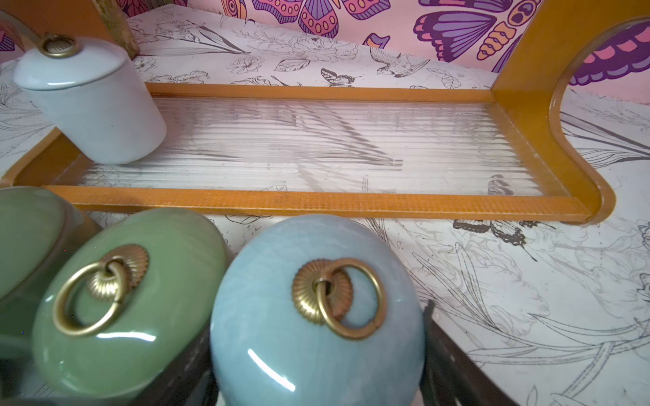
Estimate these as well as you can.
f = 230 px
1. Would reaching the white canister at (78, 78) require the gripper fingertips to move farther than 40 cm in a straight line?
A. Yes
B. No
B. No
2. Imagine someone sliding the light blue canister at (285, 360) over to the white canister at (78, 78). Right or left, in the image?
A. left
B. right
A. left
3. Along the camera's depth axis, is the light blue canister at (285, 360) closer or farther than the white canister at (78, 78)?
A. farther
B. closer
B. closer
